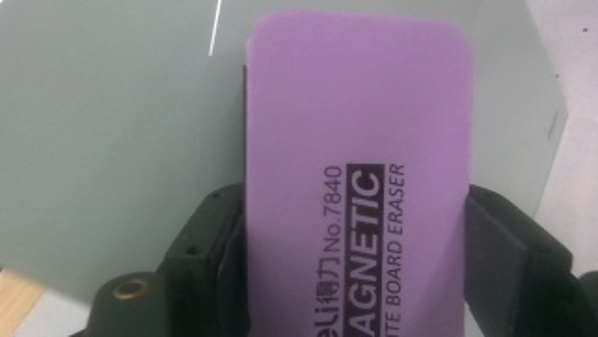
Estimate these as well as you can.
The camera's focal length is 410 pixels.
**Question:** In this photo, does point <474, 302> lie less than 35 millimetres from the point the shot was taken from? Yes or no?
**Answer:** No

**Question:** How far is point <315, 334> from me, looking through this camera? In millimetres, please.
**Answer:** 75 millimetres

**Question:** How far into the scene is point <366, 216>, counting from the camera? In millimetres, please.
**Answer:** 78 millimetres

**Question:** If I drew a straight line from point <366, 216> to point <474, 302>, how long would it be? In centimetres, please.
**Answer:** 2.8 centimetres

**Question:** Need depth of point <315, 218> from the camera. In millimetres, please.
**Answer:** 77 millimetres

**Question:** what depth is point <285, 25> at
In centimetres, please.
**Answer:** 7.9 centimetres

